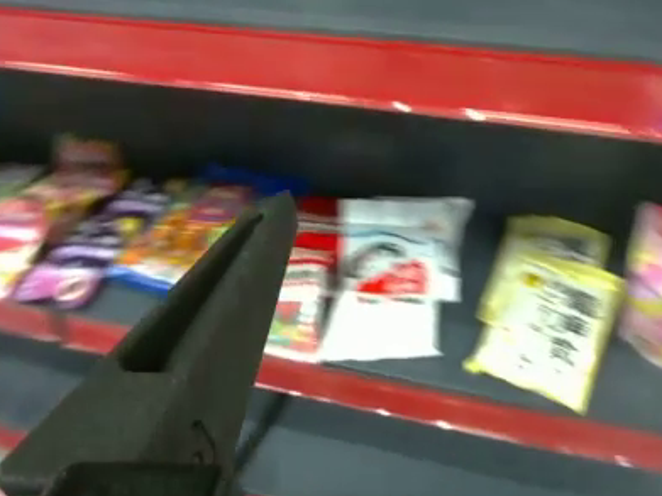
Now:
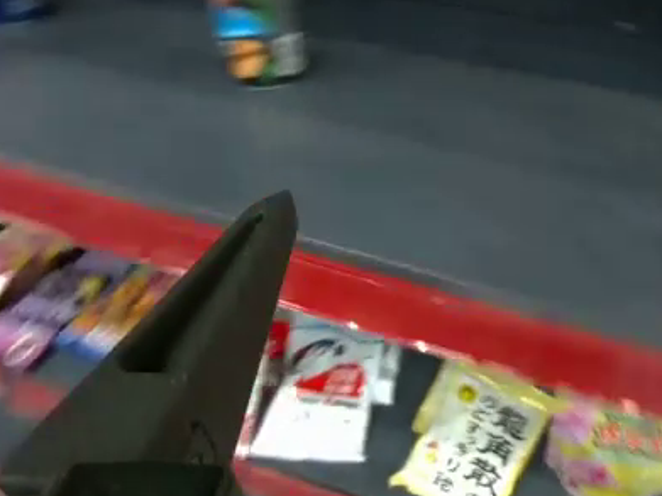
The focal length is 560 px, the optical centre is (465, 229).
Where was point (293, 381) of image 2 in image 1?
[352, 286]
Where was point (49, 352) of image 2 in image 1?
[102, 288]
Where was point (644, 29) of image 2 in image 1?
out of view
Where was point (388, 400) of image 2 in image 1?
[454, 297]
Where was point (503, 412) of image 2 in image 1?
[574, 295]
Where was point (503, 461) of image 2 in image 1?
[583, 339]
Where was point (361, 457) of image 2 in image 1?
[436, 351]
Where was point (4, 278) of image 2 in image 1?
[40, 228]
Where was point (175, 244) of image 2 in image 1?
[266, 45]
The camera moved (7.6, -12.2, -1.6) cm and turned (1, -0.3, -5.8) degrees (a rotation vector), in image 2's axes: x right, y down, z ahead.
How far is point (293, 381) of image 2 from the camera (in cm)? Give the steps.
Match in image 1: (352, 286)
Lens distortion: small
Without the rotation = (352, 286) rotated by (-1, 0.3, 5.8) degrees = (349, 284)
Disparity in y = 284 - 381 = -97 px
Pixels from centre = 284 - 229 = 55 px
Depth = (focal length × move down - pixels from centre × move ahead) / disparity = (560 × (-12.2) - 55 × (-1.6)) / (-97) = (-6832 - (-88)) / (-97) = -6744 / (-97) = 69.5 cm
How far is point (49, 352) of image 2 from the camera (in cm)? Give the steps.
Match in image 1: (102, 288)
Lens distortion: small
Without the rotation = (102, 288) rotated by (-1, 0.3, 5.8) degrees = (101, 261)
Disparity in y = 261 - 352 = -91 px
Pixels from centre = 261 - 229 = 32 px
Depth = (focal length × move down - pixels from centre × move ahead) / disparity = (560 × (-12.2) - 32 × (-1.6)) / (-91) = (-6832 - (-51.2)) / (-91) = -6780.8 / (-91) = 74.5 cm
